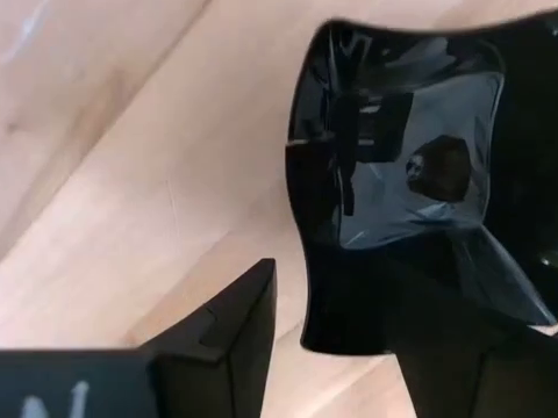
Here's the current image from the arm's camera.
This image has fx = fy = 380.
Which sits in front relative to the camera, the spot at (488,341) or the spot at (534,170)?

the spot at (488,341)

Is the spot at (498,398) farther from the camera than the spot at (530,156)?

no

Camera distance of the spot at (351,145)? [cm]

9.1 centimeters

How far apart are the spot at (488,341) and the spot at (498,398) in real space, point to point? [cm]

0.9 centimeters

